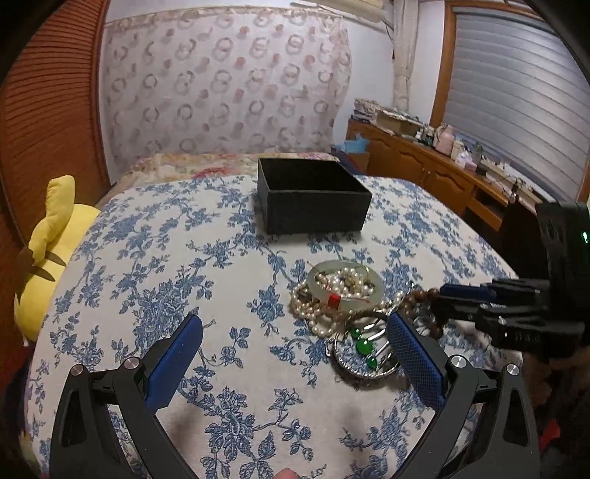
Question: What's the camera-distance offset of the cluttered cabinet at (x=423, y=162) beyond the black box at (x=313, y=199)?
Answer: approx. 1.092 m

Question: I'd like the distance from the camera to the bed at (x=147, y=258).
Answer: approx. 0.215 m

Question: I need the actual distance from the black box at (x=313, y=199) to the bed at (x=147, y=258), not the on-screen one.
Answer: approx. 0.200 m

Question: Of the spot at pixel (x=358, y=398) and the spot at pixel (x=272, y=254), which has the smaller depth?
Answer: the spot at pixel (x=358, y=398)

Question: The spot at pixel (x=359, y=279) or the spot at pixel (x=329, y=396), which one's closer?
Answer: the spot at pixel (x=329, y=396)

